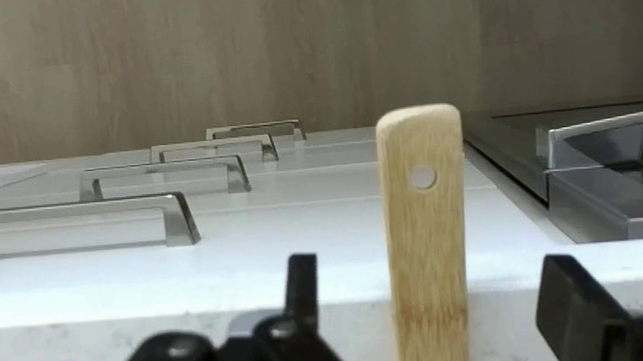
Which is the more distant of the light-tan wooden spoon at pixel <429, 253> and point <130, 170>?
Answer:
Point <130, 170>
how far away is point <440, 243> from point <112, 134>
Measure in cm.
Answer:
109.8 centimeters
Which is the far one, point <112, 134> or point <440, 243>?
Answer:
Point <112, 134>
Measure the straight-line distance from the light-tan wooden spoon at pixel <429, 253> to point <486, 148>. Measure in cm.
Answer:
46.8 centimeters
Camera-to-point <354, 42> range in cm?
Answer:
114.0 centimeters
